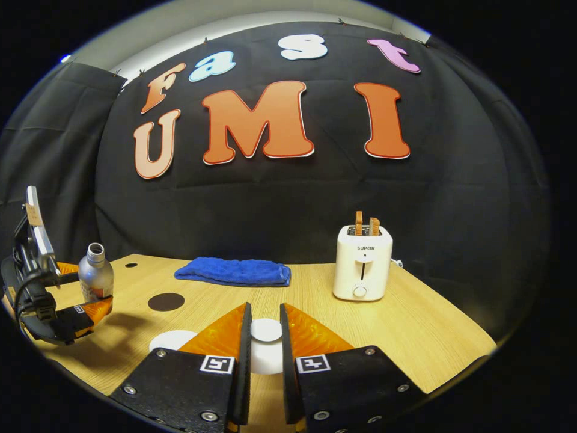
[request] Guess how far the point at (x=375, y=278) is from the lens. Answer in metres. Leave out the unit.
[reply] 0.342
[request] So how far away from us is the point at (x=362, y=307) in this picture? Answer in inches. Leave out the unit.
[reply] 13.4
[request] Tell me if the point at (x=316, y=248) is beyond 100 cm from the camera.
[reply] No.
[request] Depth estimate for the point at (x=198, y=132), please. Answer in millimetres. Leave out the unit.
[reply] 583
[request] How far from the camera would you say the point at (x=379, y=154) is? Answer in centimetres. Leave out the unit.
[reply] 47.8
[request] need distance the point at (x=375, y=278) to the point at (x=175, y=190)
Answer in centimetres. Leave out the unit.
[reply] 71.8
